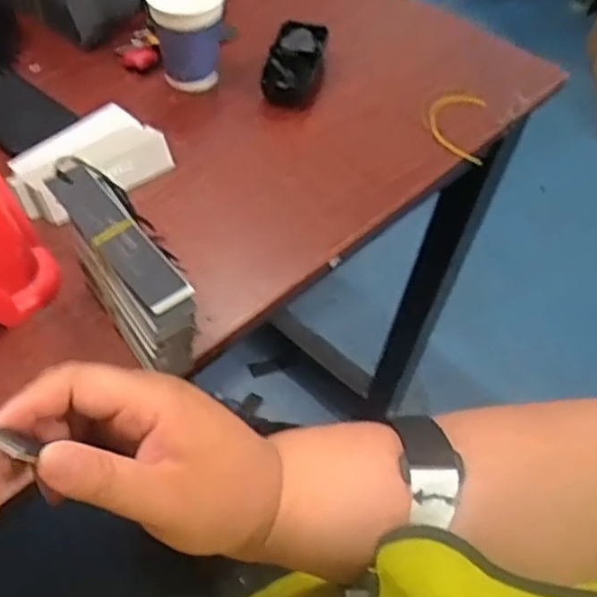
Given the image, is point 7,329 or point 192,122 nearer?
point 7,329

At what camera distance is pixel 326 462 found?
30.3cm

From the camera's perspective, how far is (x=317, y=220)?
625mm

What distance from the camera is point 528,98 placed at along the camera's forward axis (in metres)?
0.736

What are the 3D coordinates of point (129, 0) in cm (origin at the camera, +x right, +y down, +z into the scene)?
(-18.8, -31.8, 78.4)

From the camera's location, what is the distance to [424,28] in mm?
777

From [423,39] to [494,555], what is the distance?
598 mm

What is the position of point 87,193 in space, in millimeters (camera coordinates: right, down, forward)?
(-150, -71, 481)

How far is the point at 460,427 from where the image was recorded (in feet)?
1.070

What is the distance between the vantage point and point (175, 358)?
480 mm

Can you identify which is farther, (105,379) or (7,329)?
(7,329)

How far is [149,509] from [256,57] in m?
0.604

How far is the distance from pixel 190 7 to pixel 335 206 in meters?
0.233

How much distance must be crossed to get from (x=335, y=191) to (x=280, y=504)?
0.412 m

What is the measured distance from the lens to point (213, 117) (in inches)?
27.72

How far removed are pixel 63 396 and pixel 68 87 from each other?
1.756ft

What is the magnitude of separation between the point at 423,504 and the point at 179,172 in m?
0.437

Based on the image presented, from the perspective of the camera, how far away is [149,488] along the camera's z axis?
251mm

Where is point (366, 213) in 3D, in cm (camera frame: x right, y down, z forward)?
(5.7, -7.0, 62.3)

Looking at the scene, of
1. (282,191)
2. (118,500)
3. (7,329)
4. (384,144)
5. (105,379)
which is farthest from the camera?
(384,144)

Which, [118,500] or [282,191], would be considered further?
[282,191]

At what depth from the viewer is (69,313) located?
0.536 meters

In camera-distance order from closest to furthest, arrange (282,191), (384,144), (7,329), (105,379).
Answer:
(105,379) → (7,329) → (282,191) → (384,144)
